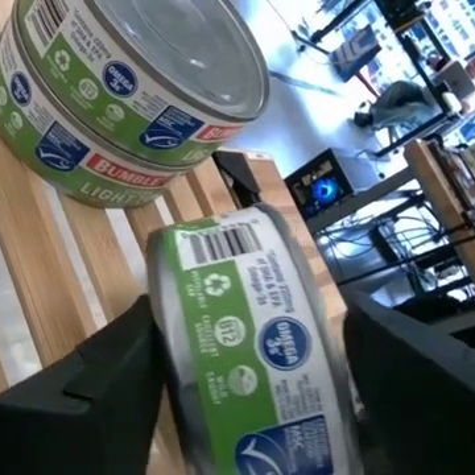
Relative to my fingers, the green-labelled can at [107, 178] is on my left.
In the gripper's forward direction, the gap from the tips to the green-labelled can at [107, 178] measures 4.3 centimetres.
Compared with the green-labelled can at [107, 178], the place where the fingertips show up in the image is lower.
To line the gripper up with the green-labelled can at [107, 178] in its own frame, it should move 4.6 centimetres to the left and 2.7 centimetres up.
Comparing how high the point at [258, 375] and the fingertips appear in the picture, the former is lower.
